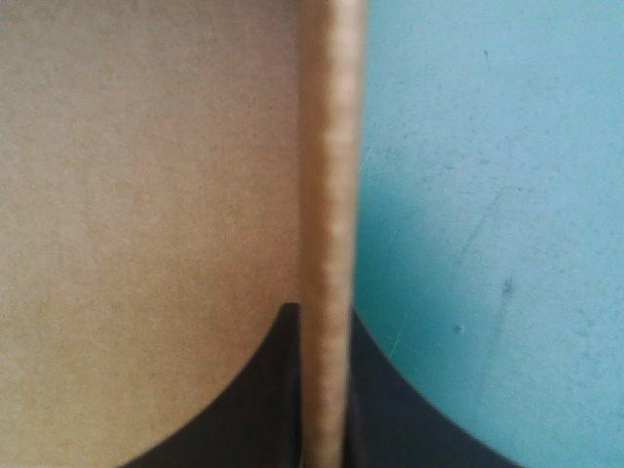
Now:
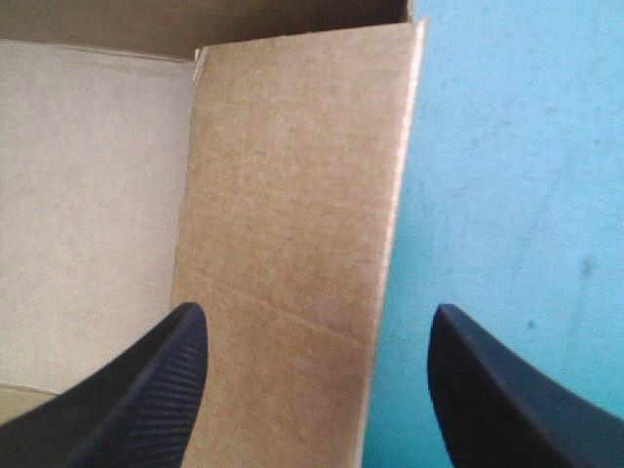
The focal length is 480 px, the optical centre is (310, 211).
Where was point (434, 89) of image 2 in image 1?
[397, 138]
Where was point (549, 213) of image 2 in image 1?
[478, 239]
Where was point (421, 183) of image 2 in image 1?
[381, 206]
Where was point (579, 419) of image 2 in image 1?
on the gripper
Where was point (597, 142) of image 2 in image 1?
[520, 189]
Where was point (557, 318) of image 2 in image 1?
[480, 327]
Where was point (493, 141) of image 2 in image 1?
[439, 180]
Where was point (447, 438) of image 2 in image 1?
on the gripper
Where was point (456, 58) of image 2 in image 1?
[416, 118]
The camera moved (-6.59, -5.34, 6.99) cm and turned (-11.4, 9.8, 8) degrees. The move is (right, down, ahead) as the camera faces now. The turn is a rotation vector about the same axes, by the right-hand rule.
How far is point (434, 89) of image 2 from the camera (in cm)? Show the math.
Match in image 1: (397, 138)
Lens distortion: small
Without the rotation = (397, 138) rotated by (11.4, -9.8, -8) degrees = (298, 32)
Shift in x = 298 - 434 = -136 px
Pixels from centre = 298 - 310 = -12 px
Depth = (focal length * move right - pixels from centre * move ahead) / shift = (480 * (-6.59) - (-12) * 6.99) / (-136) = (-3163.2 - (-83.88)) / (-136) = -3079.32 / (-136) = 22.6 cm
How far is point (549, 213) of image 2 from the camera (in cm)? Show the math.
Match in image 1: (478, 239)
Lens distortion: small
Without the rotation = (478, 239) rotated by (11.4, -9.8, -8) degrees = (387, 127)
Shift in x = 387 - 549 = -162 px
Pixels from centre = 387 - 310 = 77 px
Depth = (focal length * move right - pixels from centre * move ahead) / shift = (480 * (-6.59) - 77 * 6.99) / (-162) = (-3163.2 - 538.23) / (-162) = -3701.43 / (-162) = 22.8 cm
